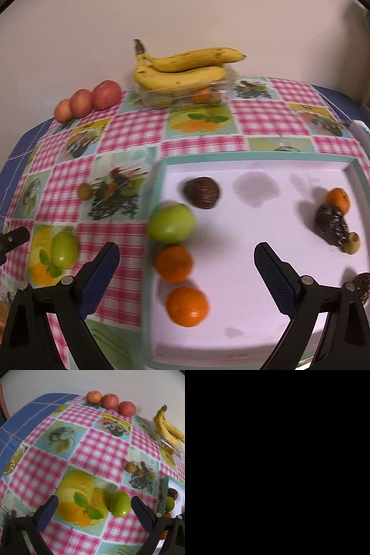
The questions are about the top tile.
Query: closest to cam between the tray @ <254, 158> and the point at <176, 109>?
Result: tray @ <254, 158>
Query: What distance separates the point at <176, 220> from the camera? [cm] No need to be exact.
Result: 15
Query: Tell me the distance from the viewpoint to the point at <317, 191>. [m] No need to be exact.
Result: 0.17
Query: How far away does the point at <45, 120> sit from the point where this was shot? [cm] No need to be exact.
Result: 45
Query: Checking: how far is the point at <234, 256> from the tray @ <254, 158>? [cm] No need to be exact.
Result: 11
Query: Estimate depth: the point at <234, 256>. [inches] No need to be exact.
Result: 6
